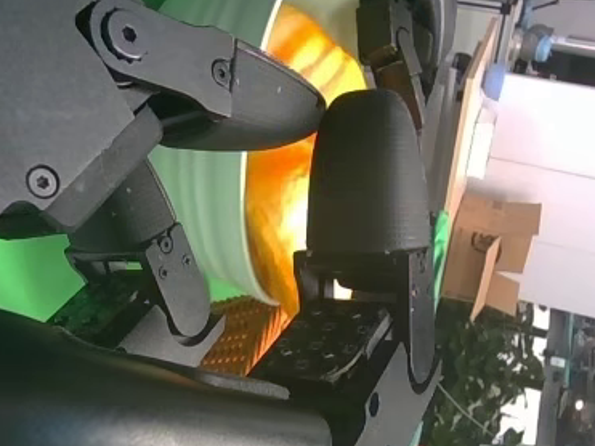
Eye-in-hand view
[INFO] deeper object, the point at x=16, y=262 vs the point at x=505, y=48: the point at x=505, y=48
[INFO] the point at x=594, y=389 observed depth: 16 ft
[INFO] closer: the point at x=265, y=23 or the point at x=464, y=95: the point at x=265, y=23
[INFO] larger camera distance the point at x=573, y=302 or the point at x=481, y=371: the point at x=481, y=371
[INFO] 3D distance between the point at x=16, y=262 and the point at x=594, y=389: 18 ft
